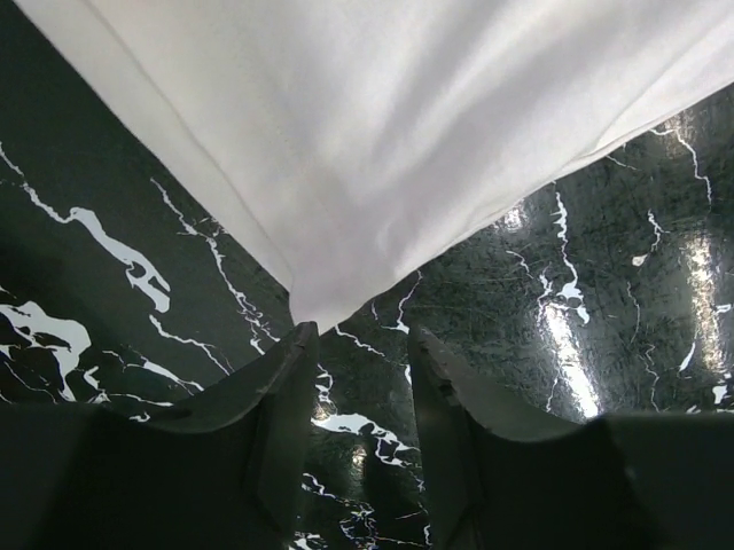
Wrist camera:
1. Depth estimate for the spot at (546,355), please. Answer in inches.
8.5 inches
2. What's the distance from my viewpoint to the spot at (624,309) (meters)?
0.205 meters
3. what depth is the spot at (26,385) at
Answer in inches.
8.1 inches
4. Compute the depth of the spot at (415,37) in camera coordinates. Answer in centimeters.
14.0 centimeters
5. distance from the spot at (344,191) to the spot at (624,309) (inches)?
5.6 inches
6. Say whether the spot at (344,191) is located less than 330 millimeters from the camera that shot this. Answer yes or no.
yes
